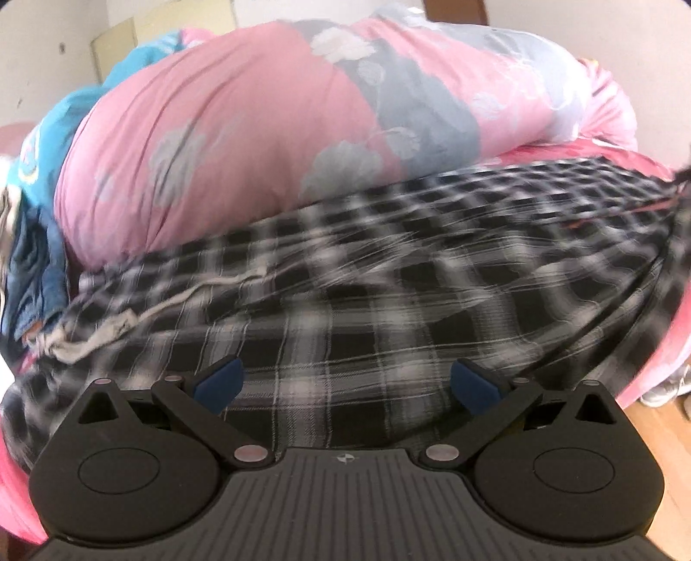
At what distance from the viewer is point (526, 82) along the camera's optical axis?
1.409ft

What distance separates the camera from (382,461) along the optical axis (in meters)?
0.061

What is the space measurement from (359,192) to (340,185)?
3.1 cm

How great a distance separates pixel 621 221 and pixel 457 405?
28.6cm

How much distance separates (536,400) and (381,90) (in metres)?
0.422

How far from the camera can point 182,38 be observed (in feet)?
1.318

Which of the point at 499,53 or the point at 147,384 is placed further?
the point at 499,53

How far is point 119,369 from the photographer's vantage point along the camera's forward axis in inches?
8.20

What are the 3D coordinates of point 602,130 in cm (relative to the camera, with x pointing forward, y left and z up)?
(61.4, -70.4, 42.6)

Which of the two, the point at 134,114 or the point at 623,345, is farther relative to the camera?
the point at 134,114

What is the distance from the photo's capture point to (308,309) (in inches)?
8.91

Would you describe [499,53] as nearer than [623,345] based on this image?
No

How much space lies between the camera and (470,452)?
0.062 m

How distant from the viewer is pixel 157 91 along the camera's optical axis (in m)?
0.314

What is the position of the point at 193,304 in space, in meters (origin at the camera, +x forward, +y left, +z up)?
(0.264, 0.135, -0.018)

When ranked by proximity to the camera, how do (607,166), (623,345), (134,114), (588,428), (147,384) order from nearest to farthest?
(588,428), (623,345), (147,384), (134,114), (607,166)

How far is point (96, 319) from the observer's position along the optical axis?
0.277 meters

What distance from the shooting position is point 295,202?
40.5 centimetres

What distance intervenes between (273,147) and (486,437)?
371 mm

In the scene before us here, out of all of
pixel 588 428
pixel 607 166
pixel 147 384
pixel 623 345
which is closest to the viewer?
pixel 588 428

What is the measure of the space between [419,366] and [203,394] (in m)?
0.116

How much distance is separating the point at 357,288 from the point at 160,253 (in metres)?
0.294

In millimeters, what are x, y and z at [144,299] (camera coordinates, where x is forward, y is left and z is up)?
(299, 216, -16)
